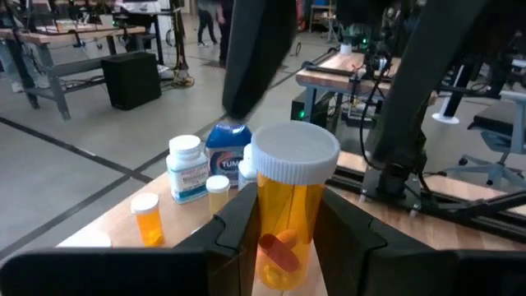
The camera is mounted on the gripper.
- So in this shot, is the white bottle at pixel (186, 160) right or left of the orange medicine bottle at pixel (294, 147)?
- left
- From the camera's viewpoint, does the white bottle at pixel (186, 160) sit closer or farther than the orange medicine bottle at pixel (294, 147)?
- farther
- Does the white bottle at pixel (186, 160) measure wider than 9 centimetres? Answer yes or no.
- no
